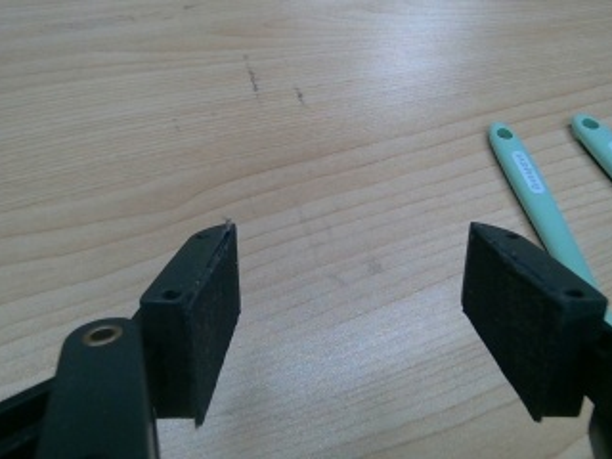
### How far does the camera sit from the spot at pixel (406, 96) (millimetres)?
The distance between the lens and the spot at pixel (406, 96) is 218 mm.

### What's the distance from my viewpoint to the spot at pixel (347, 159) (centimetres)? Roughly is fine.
In this image, the depth of the spot at pixel (347, 159) is roughly 19 cm.

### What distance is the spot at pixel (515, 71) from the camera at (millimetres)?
In this image, the depth of the spot at pixel (515, 71) is roughly 233 mm.

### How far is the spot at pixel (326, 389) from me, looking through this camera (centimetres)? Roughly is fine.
From the lens, the spot at pixel (326, 389) is about 14 cm away.

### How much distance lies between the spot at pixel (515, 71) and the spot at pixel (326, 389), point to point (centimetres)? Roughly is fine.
The straight-line distance between the spot at pixel (515, 71) and the spot at pixel (326, 389) is 20 cm.

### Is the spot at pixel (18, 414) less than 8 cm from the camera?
yep

